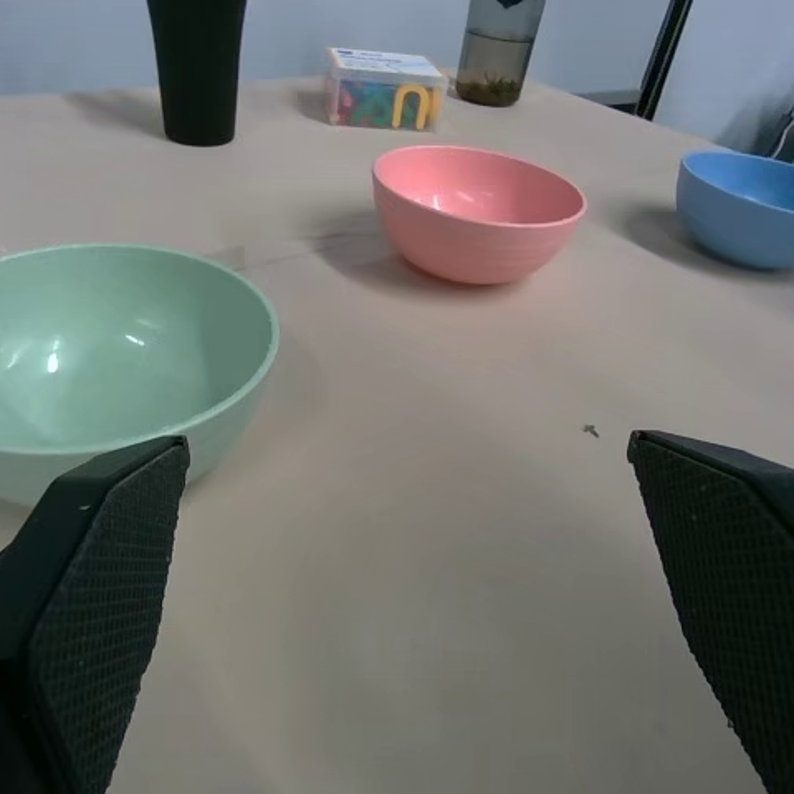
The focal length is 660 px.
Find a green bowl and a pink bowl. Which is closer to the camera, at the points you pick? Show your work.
Green bowl: pixel (47, 359), depth ≈ 27.7 cm
Pink bowl: pixel (507, 230), depth ≈ 34.8 cm
Comparison: 27.7 < 34.8
Answer: green bowl
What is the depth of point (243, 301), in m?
0.26
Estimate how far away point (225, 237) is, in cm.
42.6
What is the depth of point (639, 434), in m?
0.10
